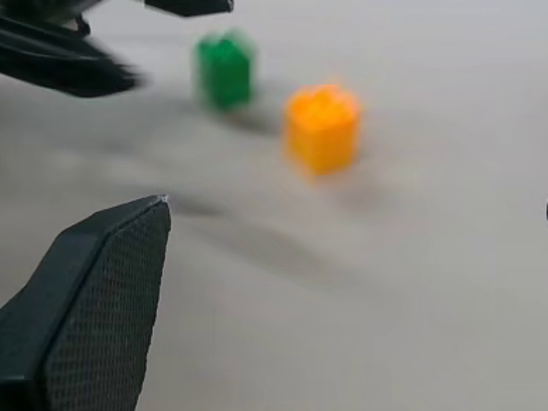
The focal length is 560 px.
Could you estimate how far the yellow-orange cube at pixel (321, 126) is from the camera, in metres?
It's 0.311 metres away.
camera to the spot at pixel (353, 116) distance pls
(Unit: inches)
Roughly 12.4 inches from the viewpoint.
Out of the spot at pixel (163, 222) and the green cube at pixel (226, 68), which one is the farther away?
The green cube at pixel (226, 68) is further away.
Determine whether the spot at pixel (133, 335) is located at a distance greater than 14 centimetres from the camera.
No
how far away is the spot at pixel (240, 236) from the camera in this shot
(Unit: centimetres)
Looks like 28.7 centimetres.
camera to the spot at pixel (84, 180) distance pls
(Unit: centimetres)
I'd estimate 31.8 centimetres.
